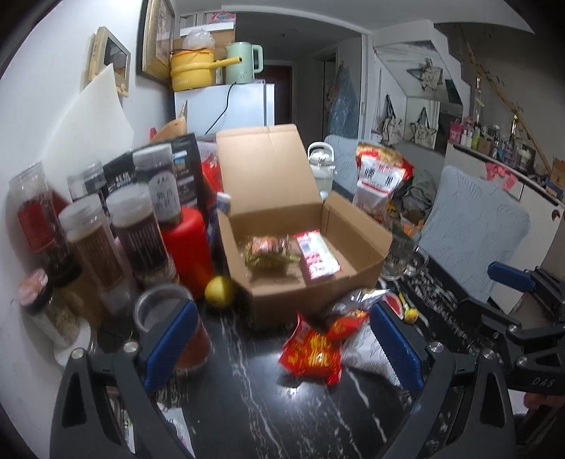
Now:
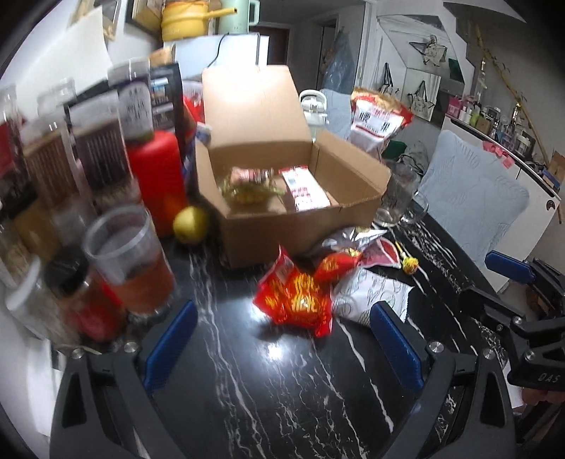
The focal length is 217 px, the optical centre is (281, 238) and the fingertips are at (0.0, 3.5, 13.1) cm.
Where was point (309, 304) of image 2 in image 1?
[322, 359]
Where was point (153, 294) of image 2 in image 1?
[193, 355]
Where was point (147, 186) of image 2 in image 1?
[180, 261]
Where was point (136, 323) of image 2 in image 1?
[178, 375]
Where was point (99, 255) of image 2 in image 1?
[146, 324]
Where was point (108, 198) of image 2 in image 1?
[150, 277]
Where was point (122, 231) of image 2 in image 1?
[163, 302]
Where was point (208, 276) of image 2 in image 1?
[238, 336]
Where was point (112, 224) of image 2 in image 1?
[154, 296]
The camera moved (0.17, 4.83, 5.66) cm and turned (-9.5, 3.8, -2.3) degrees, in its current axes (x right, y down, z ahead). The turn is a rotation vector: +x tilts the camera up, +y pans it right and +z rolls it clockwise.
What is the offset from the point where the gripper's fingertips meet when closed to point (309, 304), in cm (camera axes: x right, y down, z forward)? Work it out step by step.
In image 1: (322, 359)
Lens distortion: too large to triangulate
Depth ≈ 21.9 cm
Right of the camera ≈ 2.9 cm
Down from the camera ≈ 6.9 cm
Offset = (right, down, depth) − fingertips = (2.9, 6.9, 21.9) − (0.0, 3.5, 13.1) = (2.9, 3.4, 8.8) cm
Would closing now pinch that exact spot? no
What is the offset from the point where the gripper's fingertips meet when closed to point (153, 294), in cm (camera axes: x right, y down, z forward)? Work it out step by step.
In image 1: (193, 355)
Lens distortion: too large to triangulate
Depth ≈ 20.1 cm
Right of the camera ≈ -14.0 cm
Down from the camera ≈ 6.1 cm
Offset = (right, down, depth) − fingertips = (-14.0, 6.1, 20.1) − (0.0, 3.5, 13.1) = (-14.0, 2.6, 7.0) cm
Would closing now pinch that exact spot? no
